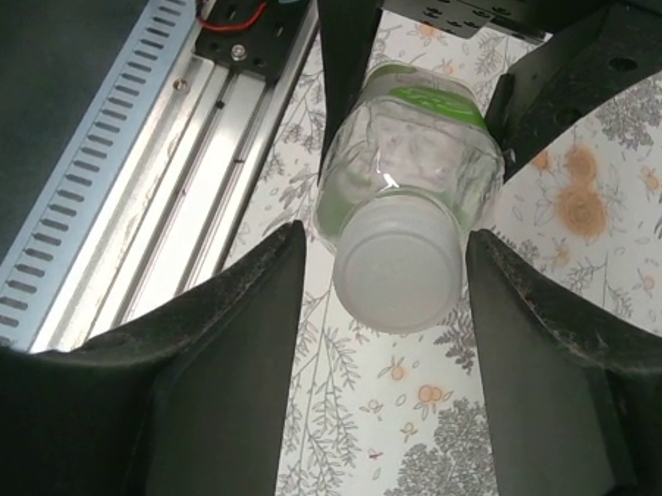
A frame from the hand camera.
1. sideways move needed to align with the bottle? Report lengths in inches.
0.3 inches right
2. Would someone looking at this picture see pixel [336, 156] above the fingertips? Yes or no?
Yes
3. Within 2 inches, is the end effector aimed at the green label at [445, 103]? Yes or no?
Yes
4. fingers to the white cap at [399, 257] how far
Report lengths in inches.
Approximately 0.4 inches
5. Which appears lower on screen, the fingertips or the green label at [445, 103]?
The fingertips
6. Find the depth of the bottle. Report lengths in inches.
Approximately 6.6 inches
